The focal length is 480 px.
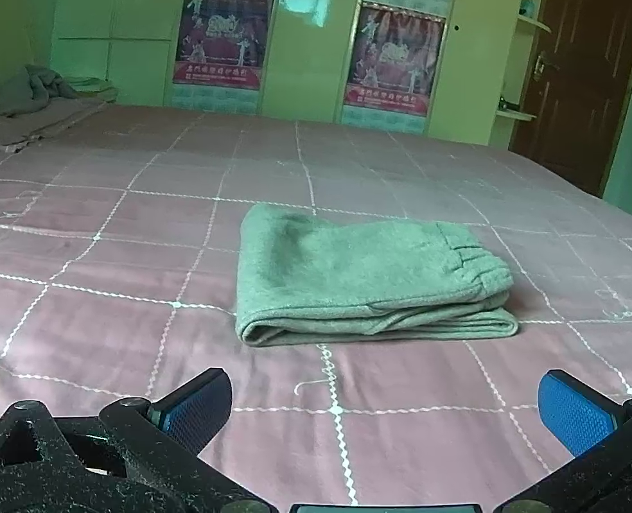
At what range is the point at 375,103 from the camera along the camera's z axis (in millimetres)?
2163

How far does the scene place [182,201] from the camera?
2.436ft

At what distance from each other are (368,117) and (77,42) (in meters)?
1.452

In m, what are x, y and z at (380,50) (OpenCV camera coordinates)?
(0.275, -0.951, 2.050)

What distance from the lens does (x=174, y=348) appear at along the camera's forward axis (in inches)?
16.28

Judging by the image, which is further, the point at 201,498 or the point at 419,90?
the point at 419,90

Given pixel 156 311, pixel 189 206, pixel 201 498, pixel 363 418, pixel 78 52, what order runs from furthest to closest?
pixel 78 52 > pixel 189 206 > pixel 156 311 > pixel 363 418 > pixel 201 498

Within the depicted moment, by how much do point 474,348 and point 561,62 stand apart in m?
3.014

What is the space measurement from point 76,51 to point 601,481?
239.3cm

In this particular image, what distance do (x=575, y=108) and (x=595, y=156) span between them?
17.62 inches

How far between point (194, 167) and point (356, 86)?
1415mm

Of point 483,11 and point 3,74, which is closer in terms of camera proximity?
point 3,74

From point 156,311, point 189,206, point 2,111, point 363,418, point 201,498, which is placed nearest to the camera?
point 201,498

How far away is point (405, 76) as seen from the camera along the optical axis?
2.118 meters

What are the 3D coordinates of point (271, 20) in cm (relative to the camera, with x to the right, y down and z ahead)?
(-22.6, -104.0, 193.9)

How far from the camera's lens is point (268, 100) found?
210.2 centimetres

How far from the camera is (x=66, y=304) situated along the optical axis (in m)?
0.444

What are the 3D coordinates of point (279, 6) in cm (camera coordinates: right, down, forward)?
(-19.2, -110.0, 191.3)

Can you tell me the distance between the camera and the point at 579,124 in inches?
115.83

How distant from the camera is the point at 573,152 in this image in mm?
3040

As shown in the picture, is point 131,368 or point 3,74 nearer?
point 131,368

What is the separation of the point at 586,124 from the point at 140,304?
340.7 cm

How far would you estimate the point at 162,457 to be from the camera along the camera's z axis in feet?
0.255
